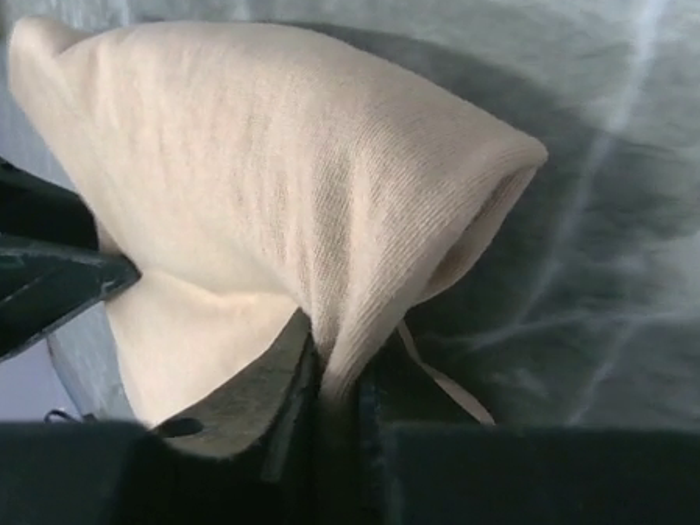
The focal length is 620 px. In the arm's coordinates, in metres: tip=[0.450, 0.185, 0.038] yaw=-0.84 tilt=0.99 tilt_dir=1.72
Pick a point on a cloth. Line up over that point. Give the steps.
Cloth: at (371, 200)
Where the gripper would land: (412, 285)
Error right in the picture ≈ 0.028 m (as if seen from straight overhead; perspective puts the point's pixel left of the landing spot)
Error up in the picture ≈ 0.040 m
Picture right, in the arm's axes = (cos(yaw), sin(yaw)) = (cos(-0.84), sin(-0.84)) = (0.667, -0.745)
Picture up, in the arm's axes = (-sin(yaw), cos(yaw)) = (0.745, 0.667)
Move = error right * picture right + error up * picture up = 0.028 * (0.667, -0.745) + 0.040 * (0.745, 0.667) = (0.048, 0.006) m
Goal = tip + move = (0.450, 0.185) + (0.048, 0.006) = (0.498, 0.191) m
Distance to move = sqrt(0.048^2 + 0.006^2) = 0.048 m
Lined up to begin with (within 0.02 m)? 0.048 >= 0.02, so no
